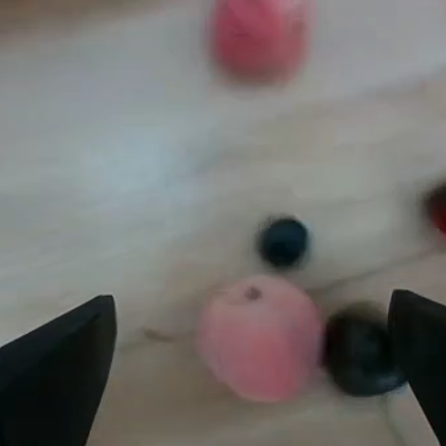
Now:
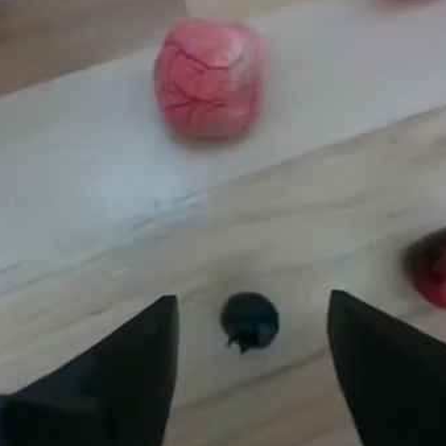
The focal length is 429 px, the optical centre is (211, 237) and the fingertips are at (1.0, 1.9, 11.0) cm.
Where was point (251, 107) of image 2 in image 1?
[294, 49]
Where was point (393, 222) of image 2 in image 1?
[417, 167]
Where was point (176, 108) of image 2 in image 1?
[232, 40]
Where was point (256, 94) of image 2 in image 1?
[299, 37]
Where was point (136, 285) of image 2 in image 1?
[174, 210]
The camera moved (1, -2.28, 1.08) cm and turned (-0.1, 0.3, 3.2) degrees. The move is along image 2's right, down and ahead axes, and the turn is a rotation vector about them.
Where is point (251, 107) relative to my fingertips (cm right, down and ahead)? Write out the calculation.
In image 1: (294, 49)
Lens distortion: small
Corrected for the turn = (294, 49) rotated by (0.1, -0.3, -3.2) degrees = (281, 44)
Disparity in y = 44 − 107 = -63 px
Pixels from centre = 44 − 237 = -193 px
Depth = (focal length × move down − pixels from centre × move ahead) ÷ disparity = (429 × (-2.28) − (-193) × 1.08) ÷ (-63) = (-978.12 − (-208.44)) ÷ (-63) = -769.68 ÷ (-63) = 12.2 cm
Right of the camera = (x − centre x) × depth ÷ focal length = (251 − 211) × 12.2 ÷ 429 = 1.1 cm
Down from the camera = (y − centre y) × depth ÷ focal length = (107 − 237) × 12.2 ÷ 429 = -3.7 cm
From the fingertips = (right, down, depth) − fingertips = (1.1, -3.7, 12.2) − (1.0, 1.9, 11.0) = (0.1, -5.6, 1.2) cm
If I closed now, would that point be between the fingertips? no
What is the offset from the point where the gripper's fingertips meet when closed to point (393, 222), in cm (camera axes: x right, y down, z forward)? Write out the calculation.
In image 1: (417, 167)
Lens distortion: small
Corrected for the turn = (417, 167) rotated by (0.1, -0.3, -3.2) degrees = (410, 155)
Disparity in y = 155 − 222 = -67 px
Pixels from centre = 155 − 237 = -82 px
Depth = (focal length × move down − pixels from centre × move ahead) ÷ disparity = (429 × (-2.28) − (-82) × 1.08) ÷ (-67) = (-978.12 − (-88.56)) ÷ (-67) = -889.56 ÷ (-67) = 13.3 cm
Right of the camera = (x − centre x) × depth ÷ focal length = (393 − 211) × 13.3 ÷ 429 = 5.6 cm
Down from the camera = (y − centre y) × depth ÷ focal length = (222 − 237) × 13.3 ÷ 429 = -0.5 cm
From the fingertips = (right, down, depth) − fingertips = (5.6, -0.5, 13.3) − (1.0, 1.9, 11.0) = (4.6, -2.4, 2.3) cm
If I closed now, would that point be between the fingertips? no
